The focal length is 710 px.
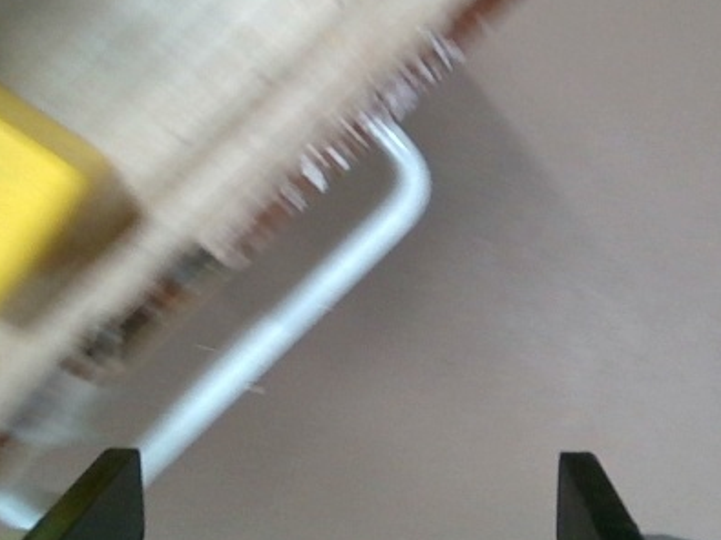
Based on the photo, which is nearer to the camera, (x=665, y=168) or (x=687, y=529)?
(x=665, y=168)

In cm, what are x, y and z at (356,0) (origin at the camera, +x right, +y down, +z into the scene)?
(-0.1, -9.0, 23.1)

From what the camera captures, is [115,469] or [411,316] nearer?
[115,469]

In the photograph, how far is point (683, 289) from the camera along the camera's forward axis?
400mm

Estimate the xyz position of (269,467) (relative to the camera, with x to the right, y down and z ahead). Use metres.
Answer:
(-0.048, 0.104, 0.383)

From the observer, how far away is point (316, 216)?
14.30 inches

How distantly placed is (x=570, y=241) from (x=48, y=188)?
282 mm

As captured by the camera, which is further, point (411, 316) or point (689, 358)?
point (689, 358)

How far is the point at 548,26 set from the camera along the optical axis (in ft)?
1.187

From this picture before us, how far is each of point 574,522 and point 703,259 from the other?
0.310 metres

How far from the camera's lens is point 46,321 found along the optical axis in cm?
18.9

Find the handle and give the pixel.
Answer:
(296, 305)

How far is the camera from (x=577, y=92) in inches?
14.59

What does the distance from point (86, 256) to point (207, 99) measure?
0.062 meters

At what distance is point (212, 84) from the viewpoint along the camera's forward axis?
0.231m

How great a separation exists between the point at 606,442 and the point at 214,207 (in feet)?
1.027

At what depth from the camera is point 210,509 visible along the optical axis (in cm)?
38.2

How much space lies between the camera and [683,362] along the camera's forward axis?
1.340 feet
